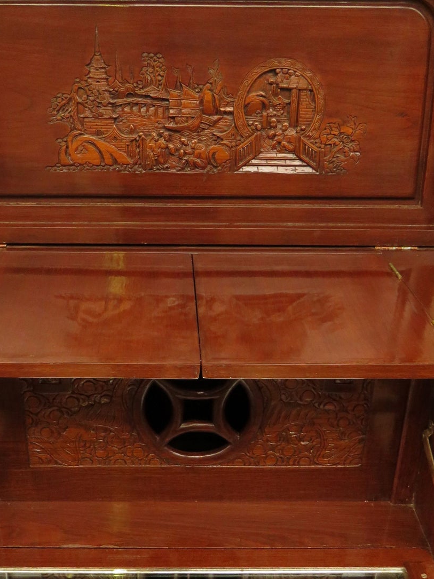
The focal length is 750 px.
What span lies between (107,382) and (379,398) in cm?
42

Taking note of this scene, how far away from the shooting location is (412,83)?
1285mm

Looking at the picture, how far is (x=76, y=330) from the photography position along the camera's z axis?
1020 millimetres

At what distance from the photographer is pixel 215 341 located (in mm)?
996

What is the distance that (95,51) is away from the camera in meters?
1.24

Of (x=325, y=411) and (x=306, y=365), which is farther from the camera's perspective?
(x=325, y=411)

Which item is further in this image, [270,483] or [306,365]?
[270,483]

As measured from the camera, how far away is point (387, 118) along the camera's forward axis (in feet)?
4.25

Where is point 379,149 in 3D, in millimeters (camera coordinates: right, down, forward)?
(274, -234, 1310)

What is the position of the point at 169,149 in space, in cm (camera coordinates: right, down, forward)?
(-8, -23, 129)

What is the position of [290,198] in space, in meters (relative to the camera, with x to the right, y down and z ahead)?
(0.13, -0.15, 1.32)

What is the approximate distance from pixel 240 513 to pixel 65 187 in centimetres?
62

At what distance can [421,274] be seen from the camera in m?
1.24

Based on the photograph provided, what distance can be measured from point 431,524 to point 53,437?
0.60 metres

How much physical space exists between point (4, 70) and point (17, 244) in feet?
0.92

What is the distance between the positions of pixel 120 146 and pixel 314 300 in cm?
43

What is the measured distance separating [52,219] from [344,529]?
2.32ft

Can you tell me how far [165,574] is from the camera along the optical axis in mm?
1109

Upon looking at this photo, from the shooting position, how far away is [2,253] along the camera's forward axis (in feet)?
4.18

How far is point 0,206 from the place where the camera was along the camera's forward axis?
50.7 inches

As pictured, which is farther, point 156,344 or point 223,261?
point 223,261
